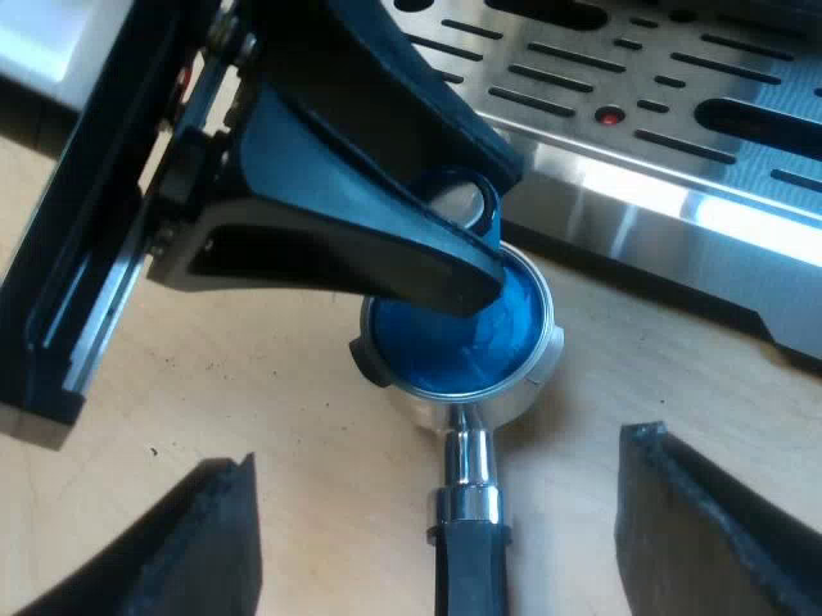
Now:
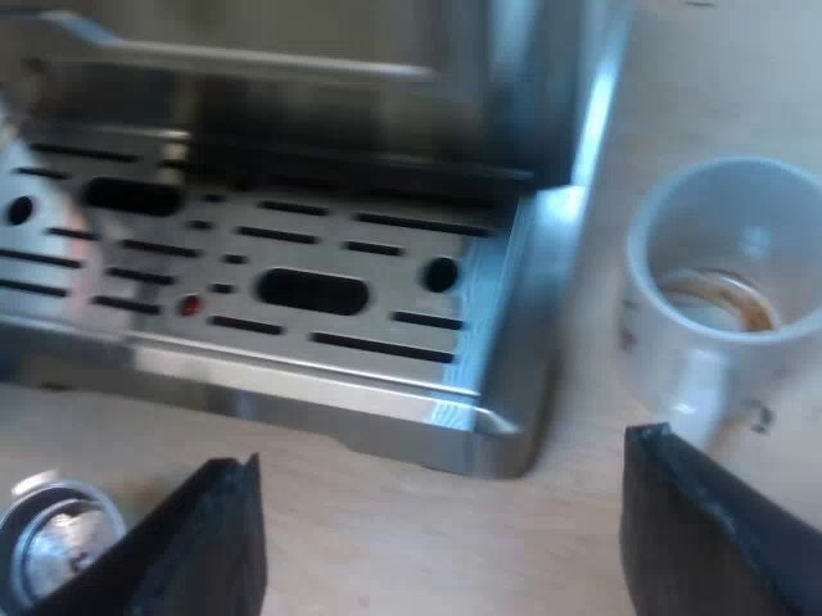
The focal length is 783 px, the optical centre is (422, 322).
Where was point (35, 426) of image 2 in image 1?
hidden
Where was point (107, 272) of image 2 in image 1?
[510, 69]
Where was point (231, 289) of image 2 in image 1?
[664, 109]
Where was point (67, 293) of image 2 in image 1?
[464, 80]
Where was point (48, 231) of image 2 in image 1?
[446, 23]
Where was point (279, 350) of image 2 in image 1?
[727, 180]
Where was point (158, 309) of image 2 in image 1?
[570, 113]
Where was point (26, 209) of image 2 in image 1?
[422, 1]
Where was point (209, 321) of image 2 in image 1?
[634, 134]
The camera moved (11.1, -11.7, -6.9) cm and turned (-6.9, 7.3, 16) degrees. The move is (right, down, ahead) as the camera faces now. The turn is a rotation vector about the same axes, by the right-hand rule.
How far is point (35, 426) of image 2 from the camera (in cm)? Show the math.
In image 1: hidden, so can't triangulate
Depth by eye ≈ 40.9 cm
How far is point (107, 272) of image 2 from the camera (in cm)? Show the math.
In image 1: (510, 69)
Lens distortion: small
With the camera's turn undone = (510, 69) rotated by (6.9, -7.3, -16) degrees = (323, -40)
Shift in y = -40 - 272 = -312 px
Pixels from centre = -40 - 322 = -362 px
Depth = (focal length × move down - pixels from centre × move ahead) / shift = (783 × (-11.7) - (-362) × (-6.9)) / (-312) = (-9161.1 - 2497.8) / (-312) = -11658.9 / (-312) = 37.4 cm
